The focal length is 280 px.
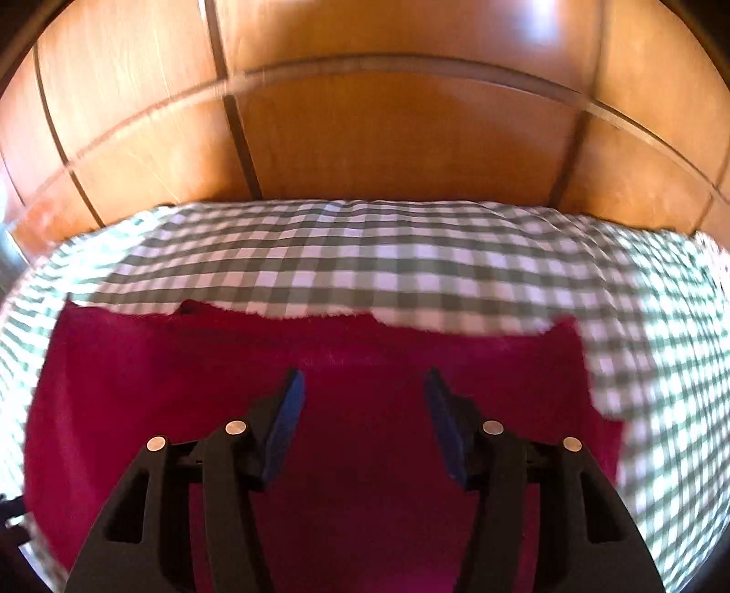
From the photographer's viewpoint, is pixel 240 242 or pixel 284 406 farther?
pixel 240 242

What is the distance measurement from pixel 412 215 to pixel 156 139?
36.9 centimetres

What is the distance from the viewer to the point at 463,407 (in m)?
0.086

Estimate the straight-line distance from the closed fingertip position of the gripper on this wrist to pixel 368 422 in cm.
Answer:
2.1

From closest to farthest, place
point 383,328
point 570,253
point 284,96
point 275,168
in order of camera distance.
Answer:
1. point 383,328
2. point 570,253
3. point 284,96
4. point 275,168

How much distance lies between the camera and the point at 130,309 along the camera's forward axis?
0.643 feet

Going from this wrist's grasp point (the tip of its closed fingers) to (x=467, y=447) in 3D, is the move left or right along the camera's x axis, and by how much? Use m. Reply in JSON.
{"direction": "right", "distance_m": 0.028}

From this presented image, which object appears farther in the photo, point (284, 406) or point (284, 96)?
point (284, 96)

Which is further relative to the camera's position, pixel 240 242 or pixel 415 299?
pixel 240 242

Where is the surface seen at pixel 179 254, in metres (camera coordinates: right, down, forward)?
(-0.179, -0.051, 0.230)

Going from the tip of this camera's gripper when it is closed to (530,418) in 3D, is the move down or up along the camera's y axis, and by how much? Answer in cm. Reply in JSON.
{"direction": "down", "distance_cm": 2.5}

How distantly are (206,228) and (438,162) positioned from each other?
0.268 metres

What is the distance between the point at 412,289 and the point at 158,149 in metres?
0.401

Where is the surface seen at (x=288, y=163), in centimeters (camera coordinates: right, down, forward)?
(-9.4, -17.8, 31.1)

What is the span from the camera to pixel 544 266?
0.196 metres

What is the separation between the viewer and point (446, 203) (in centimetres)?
25.5

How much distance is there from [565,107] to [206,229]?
42.3 cm

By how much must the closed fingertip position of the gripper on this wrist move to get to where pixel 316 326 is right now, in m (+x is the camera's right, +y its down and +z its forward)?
(-0.029, -0.025, 0.036)

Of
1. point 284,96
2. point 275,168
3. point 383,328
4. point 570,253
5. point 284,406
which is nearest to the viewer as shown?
point 284,406

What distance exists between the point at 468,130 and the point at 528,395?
276mm

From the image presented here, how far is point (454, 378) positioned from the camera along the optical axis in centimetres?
14.6

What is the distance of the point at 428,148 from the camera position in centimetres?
28.3

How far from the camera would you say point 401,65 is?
0.676 ft

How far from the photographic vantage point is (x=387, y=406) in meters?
0.138

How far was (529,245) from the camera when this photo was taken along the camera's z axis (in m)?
0.209

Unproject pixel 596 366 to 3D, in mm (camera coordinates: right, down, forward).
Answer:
(162, 41, 147)

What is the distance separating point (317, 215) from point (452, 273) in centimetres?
12.9
